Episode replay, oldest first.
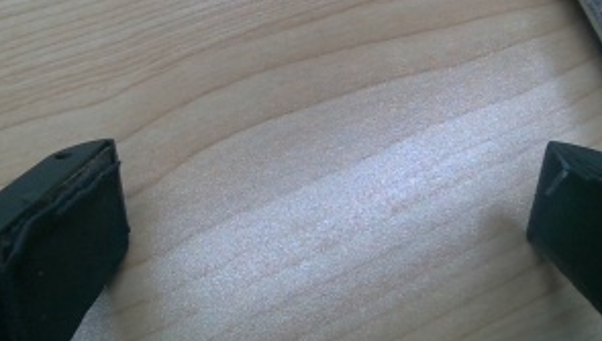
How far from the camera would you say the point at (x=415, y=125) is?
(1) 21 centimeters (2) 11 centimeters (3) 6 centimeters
2
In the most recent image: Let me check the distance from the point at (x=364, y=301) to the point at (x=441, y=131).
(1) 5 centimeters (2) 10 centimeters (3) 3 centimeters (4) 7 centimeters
1
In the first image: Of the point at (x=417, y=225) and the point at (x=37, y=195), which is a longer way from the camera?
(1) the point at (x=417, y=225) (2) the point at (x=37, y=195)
1
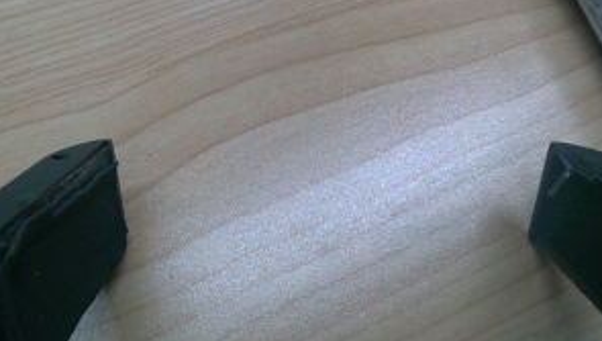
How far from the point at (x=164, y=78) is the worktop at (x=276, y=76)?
3 centimeters.
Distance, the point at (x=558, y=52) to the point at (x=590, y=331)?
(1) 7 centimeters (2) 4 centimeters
1
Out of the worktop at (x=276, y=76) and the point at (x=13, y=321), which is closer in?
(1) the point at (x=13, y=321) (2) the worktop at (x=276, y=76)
1
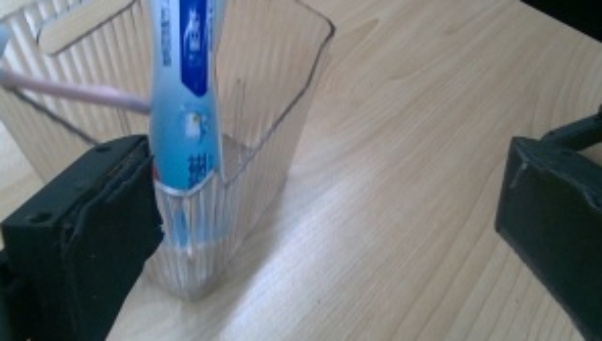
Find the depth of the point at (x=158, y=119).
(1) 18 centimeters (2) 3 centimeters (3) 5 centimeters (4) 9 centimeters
1
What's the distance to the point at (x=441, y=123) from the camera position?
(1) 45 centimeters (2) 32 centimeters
2
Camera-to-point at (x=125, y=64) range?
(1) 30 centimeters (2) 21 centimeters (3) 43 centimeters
2
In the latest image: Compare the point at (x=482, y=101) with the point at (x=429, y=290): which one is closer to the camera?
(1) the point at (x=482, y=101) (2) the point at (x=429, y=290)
2
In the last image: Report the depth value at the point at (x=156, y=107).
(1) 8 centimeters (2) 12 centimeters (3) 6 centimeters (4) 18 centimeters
4
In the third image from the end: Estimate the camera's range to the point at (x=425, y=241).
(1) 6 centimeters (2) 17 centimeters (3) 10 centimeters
3
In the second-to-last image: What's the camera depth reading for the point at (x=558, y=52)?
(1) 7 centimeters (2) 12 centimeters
2
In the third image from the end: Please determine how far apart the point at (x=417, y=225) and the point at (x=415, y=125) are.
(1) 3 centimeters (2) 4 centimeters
1
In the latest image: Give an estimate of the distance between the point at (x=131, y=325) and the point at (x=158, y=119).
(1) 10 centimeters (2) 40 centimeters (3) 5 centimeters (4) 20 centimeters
1
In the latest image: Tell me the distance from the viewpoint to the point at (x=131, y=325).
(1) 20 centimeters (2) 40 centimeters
1
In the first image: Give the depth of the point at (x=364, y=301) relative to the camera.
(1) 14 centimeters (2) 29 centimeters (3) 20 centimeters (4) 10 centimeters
4
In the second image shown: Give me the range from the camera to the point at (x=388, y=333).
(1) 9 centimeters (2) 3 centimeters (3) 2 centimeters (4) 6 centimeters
1
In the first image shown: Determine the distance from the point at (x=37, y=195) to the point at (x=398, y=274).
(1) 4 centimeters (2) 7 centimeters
2
